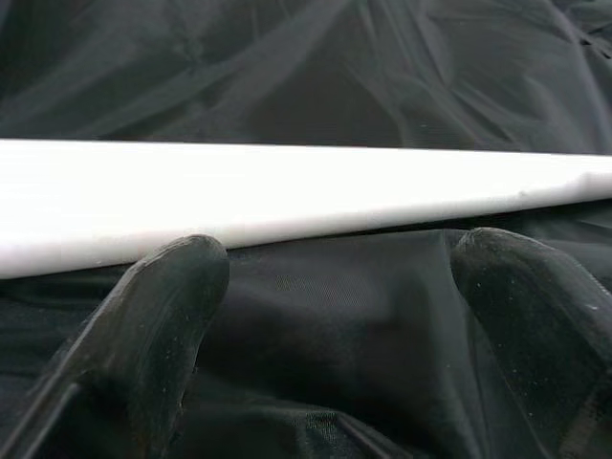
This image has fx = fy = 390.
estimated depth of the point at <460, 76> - 24.3 cm
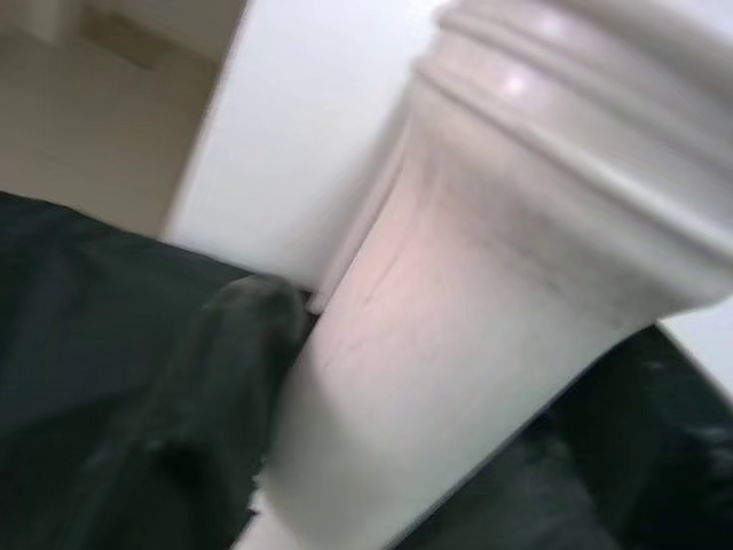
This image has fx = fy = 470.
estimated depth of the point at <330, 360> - 6.9 cm
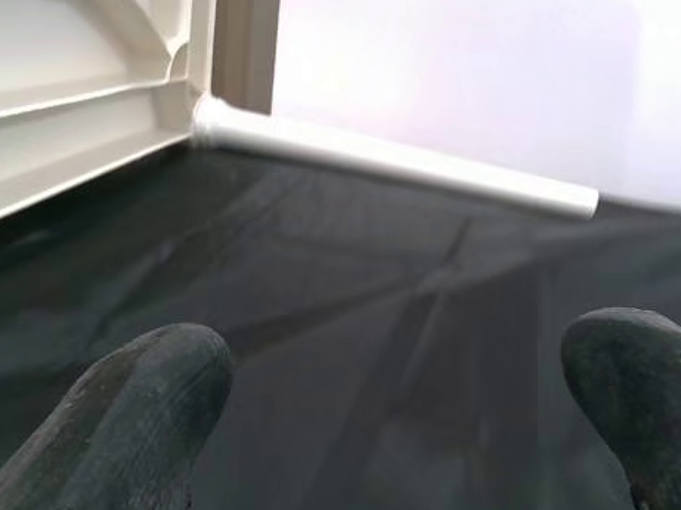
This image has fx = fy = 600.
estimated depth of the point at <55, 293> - 30.3 cm
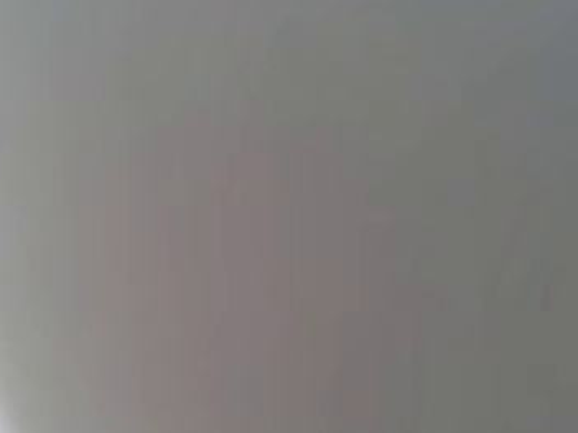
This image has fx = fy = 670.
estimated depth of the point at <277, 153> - 4.8 cm
